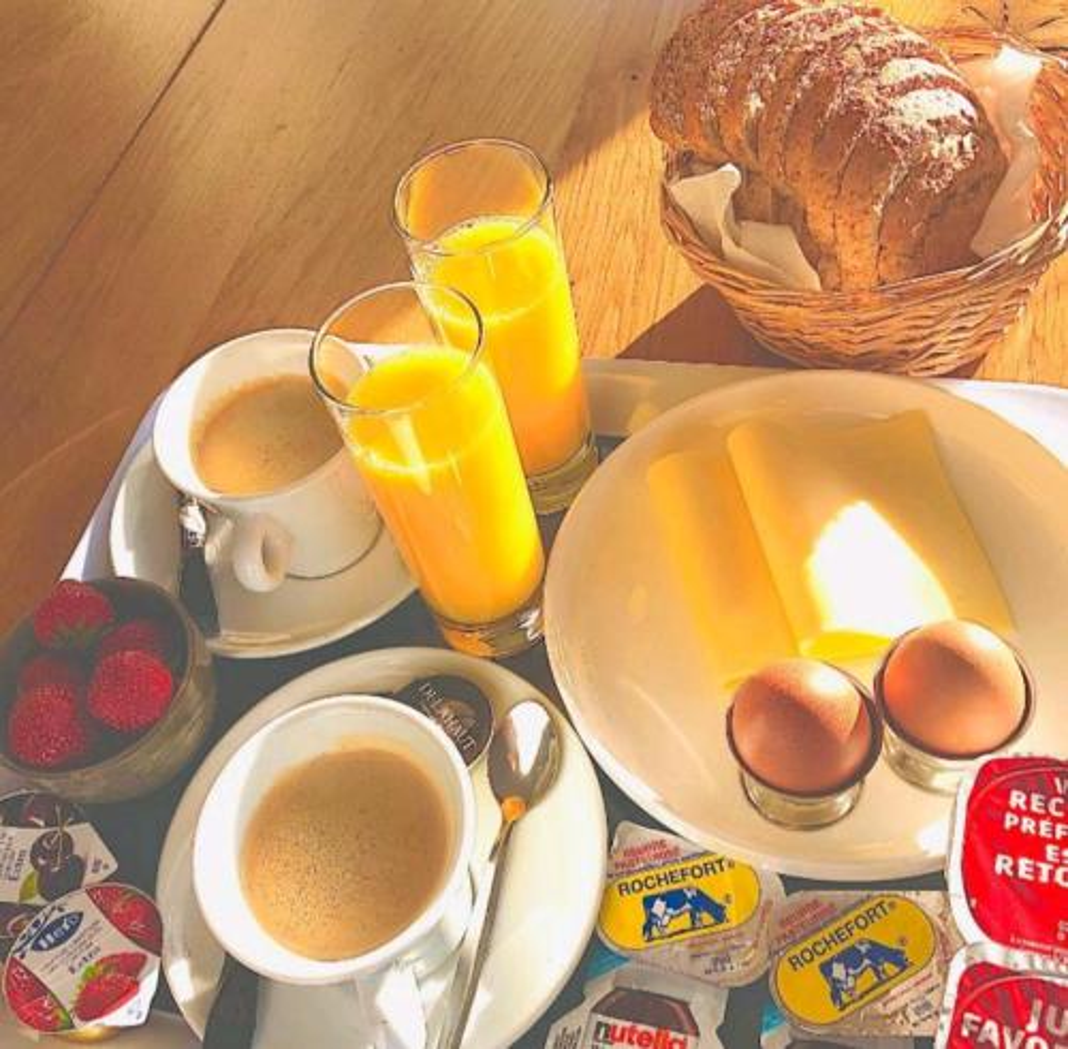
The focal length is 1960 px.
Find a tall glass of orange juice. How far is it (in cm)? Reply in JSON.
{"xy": [509, 289], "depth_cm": 67.5}
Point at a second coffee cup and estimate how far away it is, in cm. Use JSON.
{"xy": [265, 460], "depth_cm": 71.0}
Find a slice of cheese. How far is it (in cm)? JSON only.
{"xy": [861, 533], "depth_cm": 66.0}
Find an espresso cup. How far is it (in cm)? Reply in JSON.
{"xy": [265, 774], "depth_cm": 61.5}
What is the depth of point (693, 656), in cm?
66.2
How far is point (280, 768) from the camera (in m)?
0.618
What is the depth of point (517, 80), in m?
0.892
